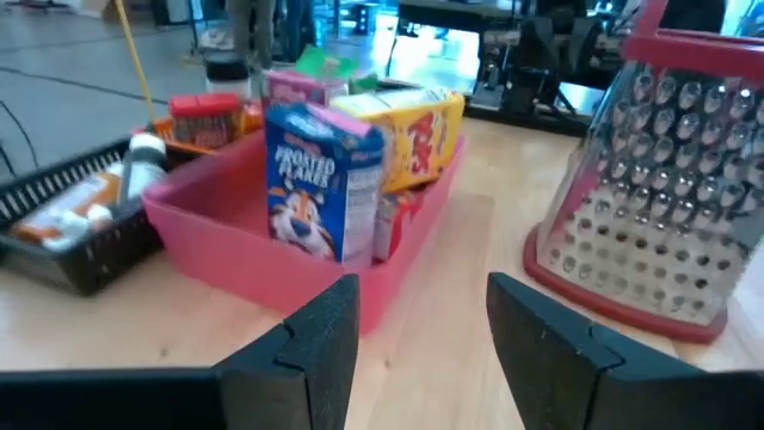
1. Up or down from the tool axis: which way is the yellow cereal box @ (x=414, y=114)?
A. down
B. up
B.
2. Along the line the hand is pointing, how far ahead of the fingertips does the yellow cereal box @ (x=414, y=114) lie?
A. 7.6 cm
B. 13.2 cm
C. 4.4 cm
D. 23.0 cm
D.
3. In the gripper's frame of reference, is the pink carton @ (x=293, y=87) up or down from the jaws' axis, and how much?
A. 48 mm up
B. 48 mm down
A.
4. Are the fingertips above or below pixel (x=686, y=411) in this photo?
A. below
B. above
B.
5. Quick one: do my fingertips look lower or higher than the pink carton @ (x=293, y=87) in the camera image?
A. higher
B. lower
B.
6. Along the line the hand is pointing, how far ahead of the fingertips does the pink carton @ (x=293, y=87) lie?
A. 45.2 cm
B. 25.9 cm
B.
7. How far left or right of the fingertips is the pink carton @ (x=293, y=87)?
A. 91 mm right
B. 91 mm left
B.
